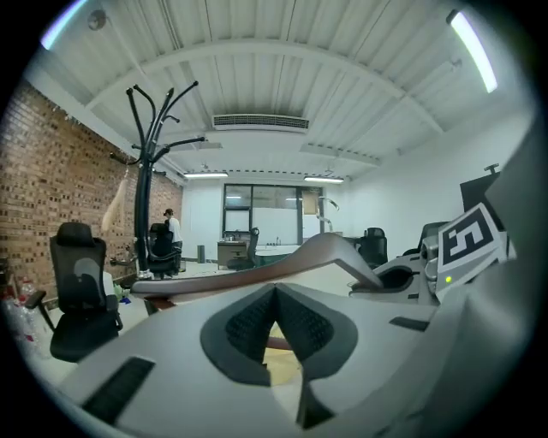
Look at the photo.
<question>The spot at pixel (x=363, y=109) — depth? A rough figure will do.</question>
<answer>202 cm</answer>
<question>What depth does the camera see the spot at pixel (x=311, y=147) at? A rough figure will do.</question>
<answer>368 cm</answer>
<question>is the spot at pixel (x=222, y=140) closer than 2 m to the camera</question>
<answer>no</answer>
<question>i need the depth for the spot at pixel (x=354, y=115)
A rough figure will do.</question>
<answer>228 cm</answer>
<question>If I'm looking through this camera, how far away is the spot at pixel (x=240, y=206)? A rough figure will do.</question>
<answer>615 cm</answer>
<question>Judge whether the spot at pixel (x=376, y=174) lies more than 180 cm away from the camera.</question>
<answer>yes</answer>
